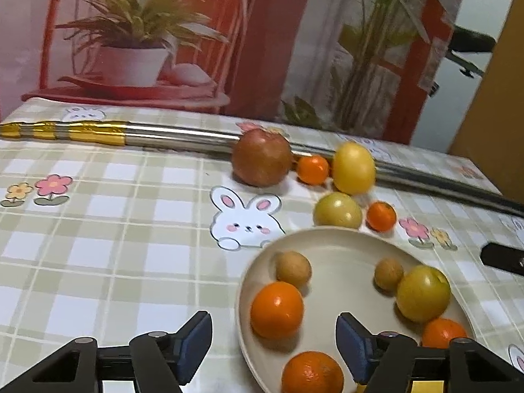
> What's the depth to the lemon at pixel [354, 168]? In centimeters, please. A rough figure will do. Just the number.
35
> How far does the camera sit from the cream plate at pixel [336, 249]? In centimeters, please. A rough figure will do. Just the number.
28
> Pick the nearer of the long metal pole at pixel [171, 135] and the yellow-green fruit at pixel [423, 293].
yellow-green fruit
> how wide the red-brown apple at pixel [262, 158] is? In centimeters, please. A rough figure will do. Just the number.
6
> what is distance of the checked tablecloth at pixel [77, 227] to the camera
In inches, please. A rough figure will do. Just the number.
10
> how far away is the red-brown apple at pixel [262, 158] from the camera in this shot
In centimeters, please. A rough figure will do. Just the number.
32
